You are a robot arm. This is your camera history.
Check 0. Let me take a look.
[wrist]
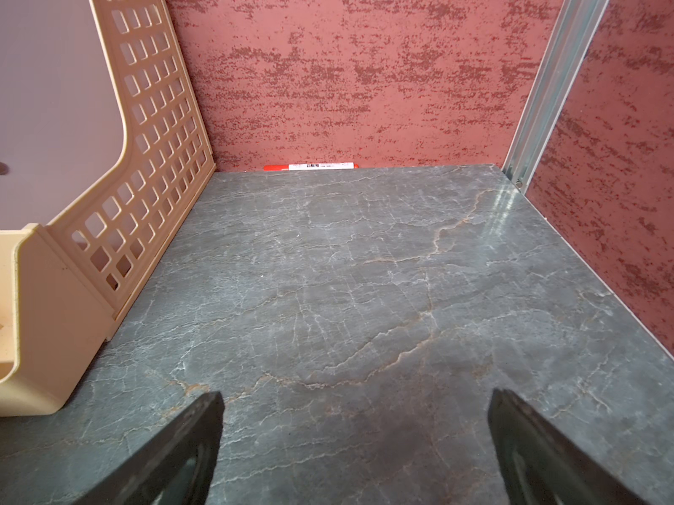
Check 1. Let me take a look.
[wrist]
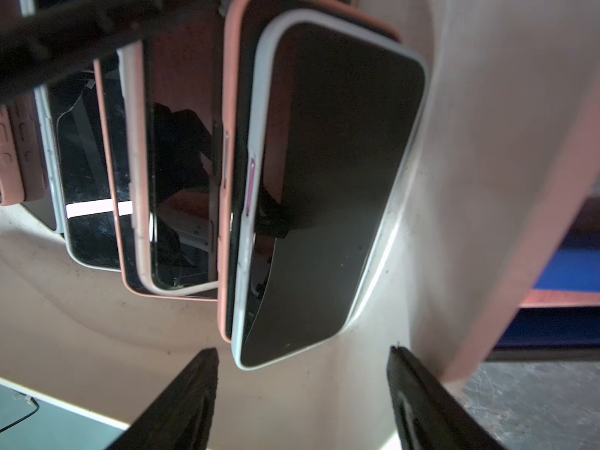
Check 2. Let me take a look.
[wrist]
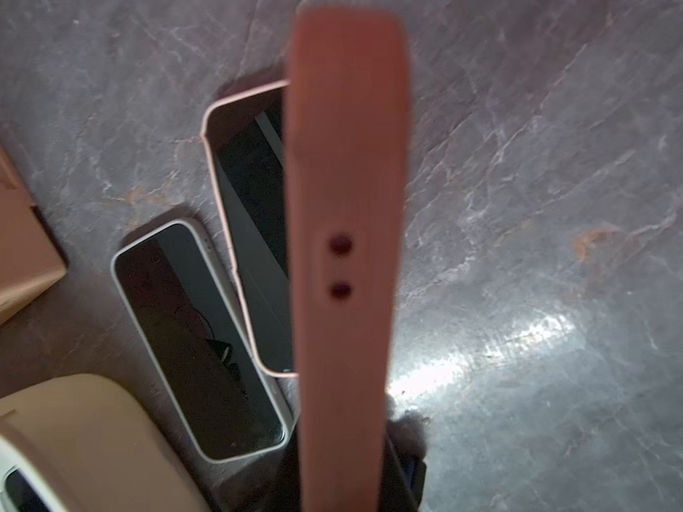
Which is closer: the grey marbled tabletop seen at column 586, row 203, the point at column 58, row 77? The grey marbled tabletop seen at column 586, row 203 is closer to the camera.
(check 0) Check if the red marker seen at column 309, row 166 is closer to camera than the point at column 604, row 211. No
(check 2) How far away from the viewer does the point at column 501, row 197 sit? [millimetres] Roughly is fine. Around 163 millimeters.
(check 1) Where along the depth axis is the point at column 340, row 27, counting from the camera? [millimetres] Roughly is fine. 89 millimeters.
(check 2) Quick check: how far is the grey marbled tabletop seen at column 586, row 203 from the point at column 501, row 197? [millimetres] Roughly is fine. About 36 millimeters.
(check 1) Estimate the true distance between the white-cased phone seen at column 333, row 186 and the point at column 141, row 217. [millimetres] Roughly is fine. It comes to 108 millimeters.
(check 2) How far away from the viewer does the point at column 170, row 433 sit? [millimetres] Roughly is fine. 253 millimeters or so.
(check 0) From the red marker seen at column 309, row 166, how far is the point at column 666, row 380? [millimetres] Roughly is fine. Straight line: 429 millimeters.
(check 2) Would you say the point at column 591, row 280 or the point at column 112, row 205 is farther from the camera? The point at column 112, row 205.
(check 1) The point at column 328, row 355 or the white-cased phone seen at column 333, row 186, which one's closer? The white-cased phone seen at column 333, row 186 is closer to the camera.
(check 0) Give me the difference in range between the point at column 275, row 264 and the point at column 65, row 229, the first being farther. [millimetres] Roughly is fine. by 88 millimeters
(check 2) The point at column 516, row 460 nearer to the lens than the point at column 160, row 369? Yes
